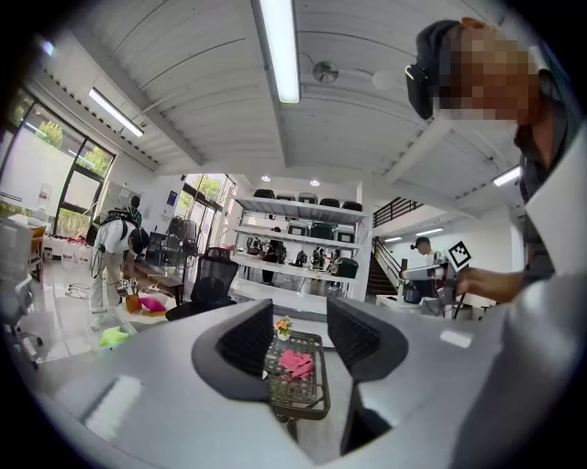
In this image, the depth of the spot at pixel <409, 195> is roughly 2.29 m.
The estimated depth of the spot at pixel <278, 117> from the camera is 1.40 m.
Of the spot at pixel <181, 226> and the spot at pixel <345, 149>, the more distant from the viewpoint is the spot at pixel <181, 226>.
The camera sees the spot at pixel <292, 131> at a depth of 1.72 m.
The depth of the spot at pixel <349, 230> is 1.83 m.
